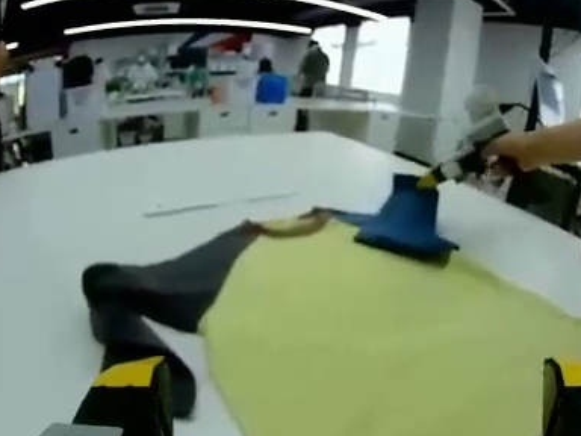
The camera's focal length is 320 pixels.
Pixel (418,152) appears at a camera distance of 159.7 in.
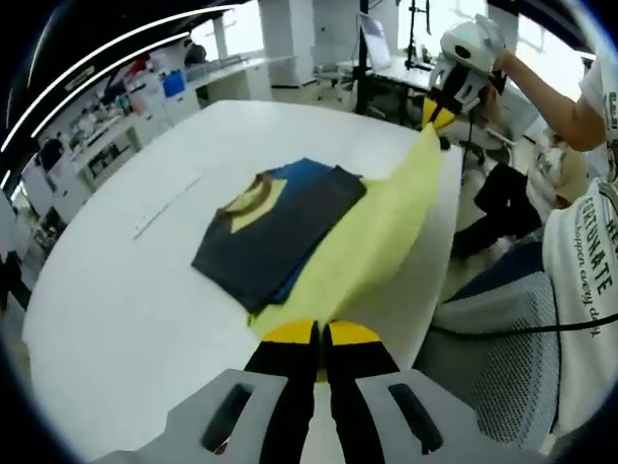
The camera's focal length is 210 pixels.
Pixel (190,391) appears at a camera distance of 7.8 in.
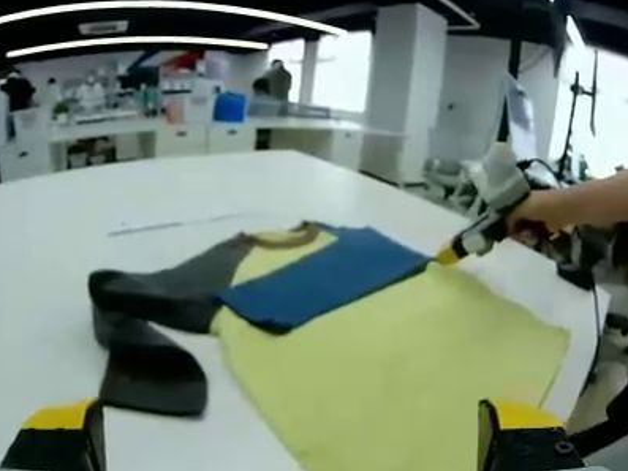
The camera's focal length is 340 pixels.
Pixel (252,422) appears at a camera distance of 8.2 in.
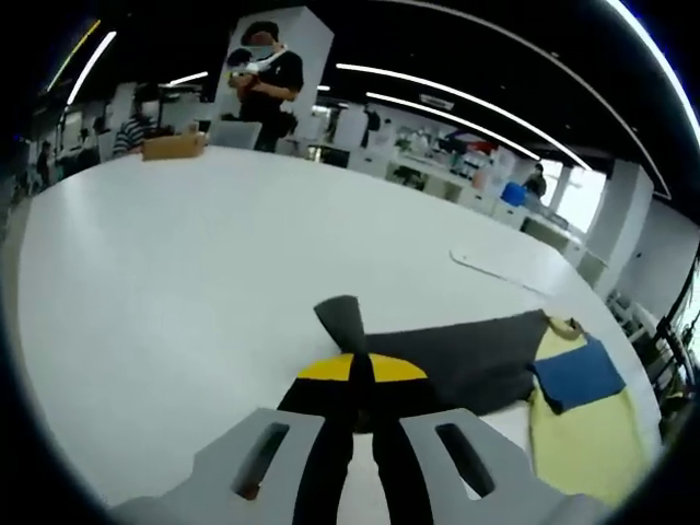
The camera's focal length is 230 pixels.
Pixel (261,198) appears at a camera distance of 19.1 in.
